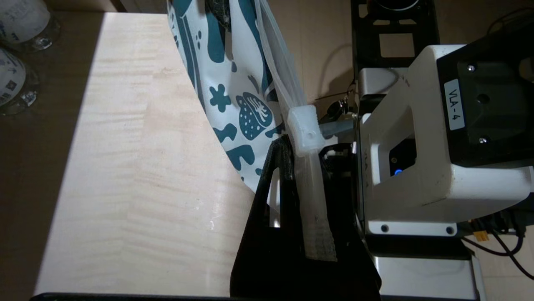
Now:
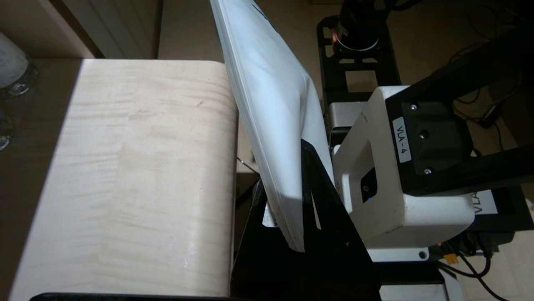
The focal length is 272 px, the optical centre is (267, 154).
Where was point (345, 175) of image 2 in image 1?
[374, 145]
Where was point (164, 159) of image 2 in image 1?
[190, 120]
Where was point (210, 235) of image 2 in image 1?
[237, 198]
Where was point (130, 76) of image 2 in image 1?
[154, 31]
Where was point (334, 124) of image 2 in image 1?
[364, 92]
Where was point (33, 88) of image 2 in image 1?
[56, 43]
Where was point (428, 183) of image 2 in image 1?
[482, 153]
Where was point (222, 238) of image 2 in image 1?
[249, 203]
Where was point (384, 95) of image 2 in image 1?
[436, 55]
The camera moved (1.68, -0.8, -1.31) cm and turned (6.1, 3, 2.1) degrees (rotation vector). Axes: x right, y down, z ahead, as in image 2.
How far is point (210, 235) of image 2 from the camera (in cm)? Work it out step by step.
Match in image 1: (237, 198)
Lens distortion: small
Without the rotation = (237, 198) rotated by (-6.1, -3, -2.1) degrees = (224, 230)
Shift in x = 224 - 210 = 14 px
Pixels from centre = 224 - 267 = -43 px
Depth = (focal length * move right - pixels from centre * move ahead) / shift = (272 * 1.68 - (-43) * (-1.31)) / 14 = (456.96 - 56.33) / 14 = 400.63 / 14 = 28.6 cm
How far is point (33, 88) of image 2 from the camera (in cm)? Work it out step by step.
Match in image 1: (56, 43)
Lens distortion: small
Without the rotation = (56, 43) rotated by (-6.1, -3, -2.1) degrees = (37, 80)
Shift in y = 80 - 88 = -8 px, too small to triangulate
Depth ≈ 34.7 cm
